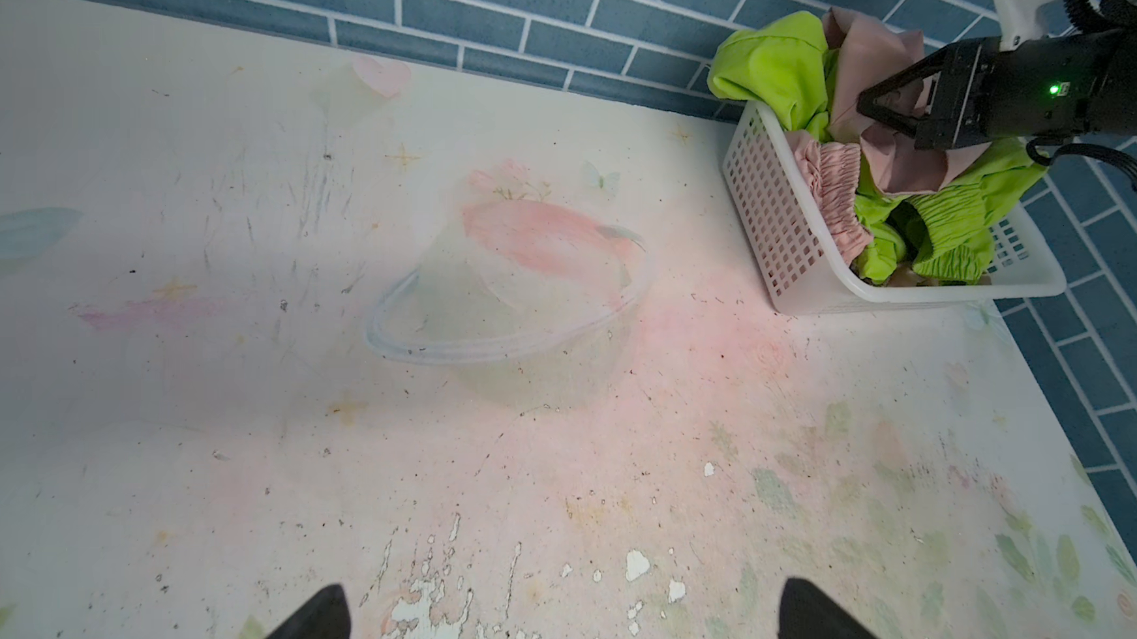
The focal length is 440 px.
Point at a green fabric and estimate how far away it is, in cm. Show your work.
Position in the image: (768, 64)
Edges: (708, 76), (824, 76)
Apparent span = 824 - 708 = 116 px
Actual span: about 10.4 cm
Depth = focal length * actual span / apparent span = 440 * 10.4 / 116 = 39.4 cm
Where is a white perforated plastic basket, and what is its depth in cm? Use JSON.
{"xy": [811, 282], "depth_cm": 40.8}
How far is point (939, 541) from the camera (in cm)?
42.6
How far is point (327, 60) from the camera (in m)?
0.407
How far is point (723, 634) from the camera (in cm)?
32.5
